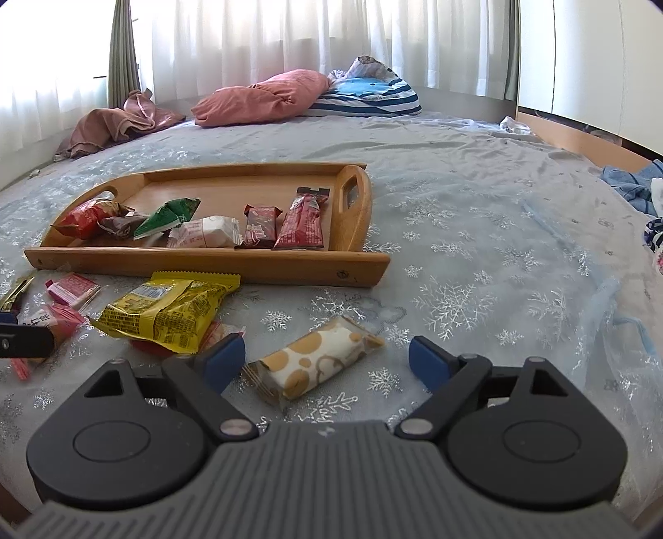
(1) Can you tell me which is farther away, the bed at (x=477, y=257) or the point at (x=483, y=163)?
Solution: point at (x=483, y=163)
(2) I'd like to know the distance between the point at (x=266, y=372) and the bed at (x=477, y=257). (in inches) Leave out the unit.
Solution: 7.9
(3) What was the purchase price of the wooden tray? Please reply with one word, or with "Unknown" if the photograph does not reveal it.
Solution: Unknown
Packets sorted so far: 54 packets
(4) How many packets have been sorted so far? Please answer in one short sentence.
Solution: So far, 54 packets have been sorted.
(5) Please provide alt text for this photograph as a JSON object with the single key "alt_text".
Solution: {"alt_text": "A black gripper with blue tips faces a wooden tray and several colourful wrapped packets in a bedroom."}
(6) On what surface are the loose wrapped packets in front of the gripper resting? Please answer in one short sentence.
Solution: They are resting on a bed covered with a snowflake-patterned sheet.
